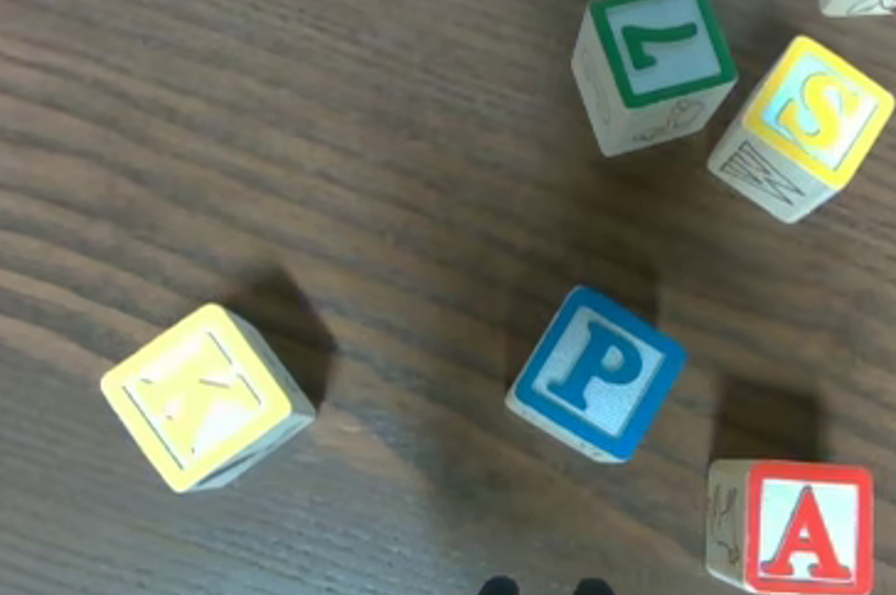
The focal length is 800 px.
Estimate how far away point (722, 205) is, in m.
0.220
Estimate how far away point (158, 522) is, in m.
0.194
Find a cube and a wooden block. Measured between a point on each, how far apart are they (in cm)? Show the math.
Cube: at (651, 55), depth ≈ 19.2 cm
Wooden block: at (806, 131), depth ≈ 19.3 cm
Difference across the image ≈ 4.2 cm
Depth difference = 19.3 − 19.2 = 0.1 cm
Distance = √(difference across the image² + depth difference²) = √(4.2² + 0.1²) = 4.2 cm
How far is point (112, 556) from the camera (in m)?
0.192
